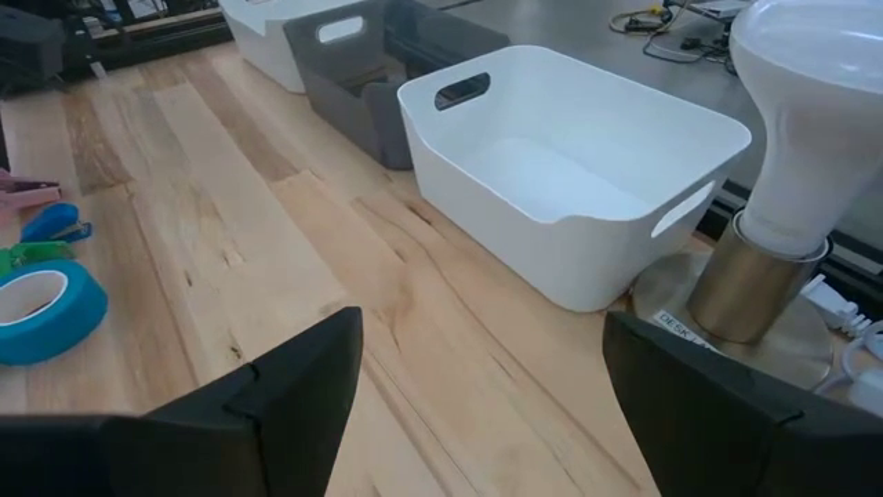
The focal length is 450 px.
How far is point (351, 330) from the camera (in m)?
0.10
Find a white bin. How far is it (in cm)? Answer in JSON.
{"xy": [580, 180], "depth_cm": 36.3}
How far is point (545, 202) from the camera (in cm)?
34.6
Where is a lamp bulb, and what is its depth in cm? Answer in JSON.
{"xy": [814, 124], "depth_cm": 14.3}
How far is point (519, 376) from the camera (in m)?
0.24
